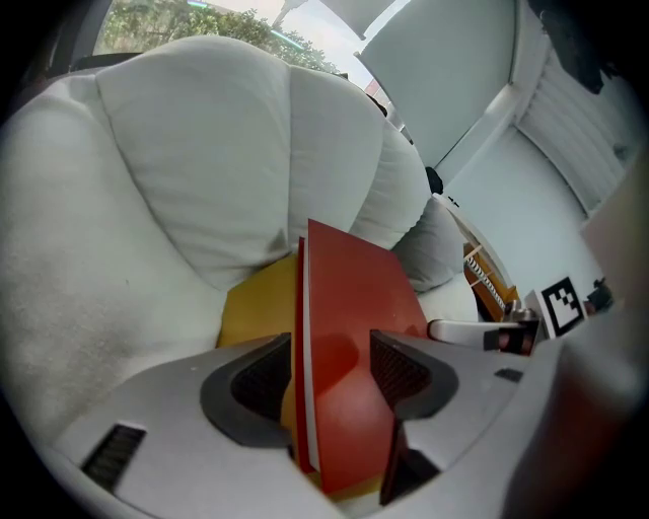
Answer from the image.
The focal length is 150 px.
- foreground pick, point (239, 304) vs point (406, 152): point (239, 304)
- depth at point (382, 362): 7.7 cm
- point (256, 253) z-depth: 16.8 cm
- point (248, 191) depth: 14.2 cm
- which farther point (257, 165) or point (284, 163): point (284, 163)
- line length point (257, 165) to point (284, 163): 5.0 cm
